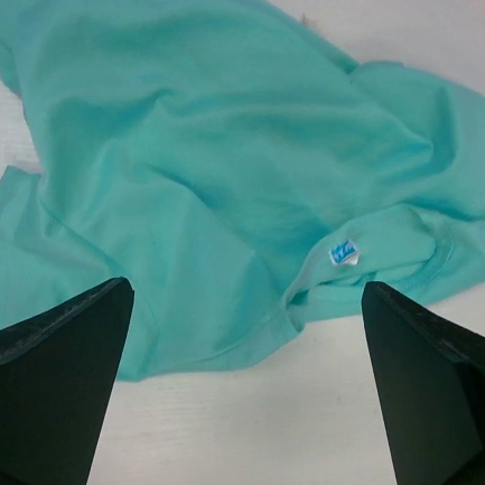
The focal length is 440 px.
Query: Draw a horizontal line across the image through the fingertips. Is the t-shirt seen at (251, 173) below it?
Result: No.
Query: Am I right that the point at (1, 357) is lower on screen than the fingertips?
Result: Yes.
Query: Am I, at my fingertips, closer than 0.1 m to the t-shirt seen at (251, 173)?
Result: No.
